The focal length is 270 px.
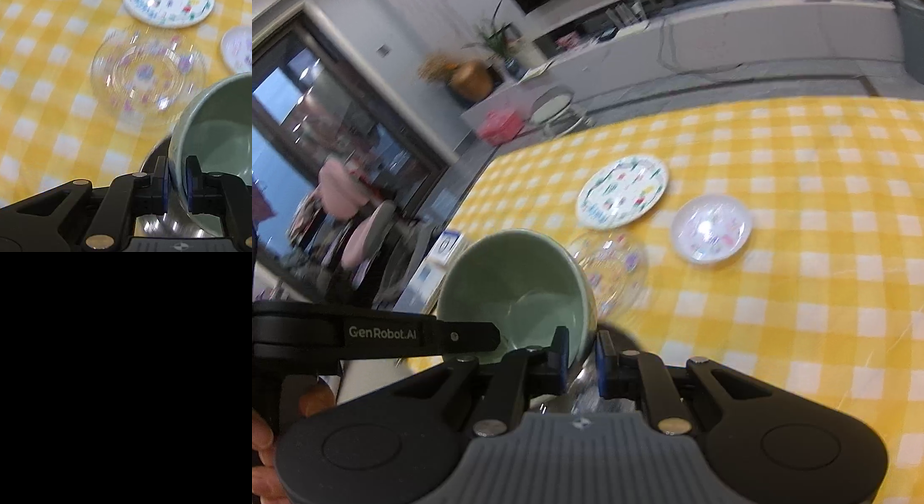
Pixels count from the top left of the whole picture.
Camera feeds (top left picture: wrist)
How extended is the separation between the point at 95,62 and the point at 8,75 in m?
0.130

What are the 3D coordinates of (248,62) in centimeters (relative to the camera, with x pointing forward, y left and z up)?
(35.1, -17.4, 9.0)

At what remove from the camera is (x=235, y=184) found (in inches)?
3.65

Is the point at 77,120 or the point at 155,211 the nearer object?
the point at 155,211

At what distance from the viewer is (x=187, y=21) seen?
14.40 inches

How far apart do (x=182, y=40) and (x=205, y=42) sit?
0.036 meters

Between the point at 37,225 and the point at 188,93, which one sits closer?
the point at 37,225

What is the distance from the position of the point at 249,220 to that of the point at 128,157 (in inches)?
10.01

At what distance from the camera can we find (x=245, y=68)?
347 millimetres

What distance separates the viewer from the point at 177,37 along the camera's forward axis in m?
0.363

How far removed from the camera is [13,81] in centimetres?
35.5

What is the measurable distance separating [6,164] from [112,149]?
0.138m

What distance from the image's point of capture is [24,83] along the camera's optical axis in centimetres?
35.3

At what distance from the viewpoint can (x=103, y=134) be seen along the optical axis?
1.078 ft

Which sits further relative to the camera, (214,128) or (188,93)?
(188,93)

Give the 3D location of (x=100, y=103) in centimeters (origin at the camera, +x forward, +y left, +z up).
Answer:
(34.1, 3.2, 2.8)

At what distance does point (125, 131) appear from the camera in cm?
32.9
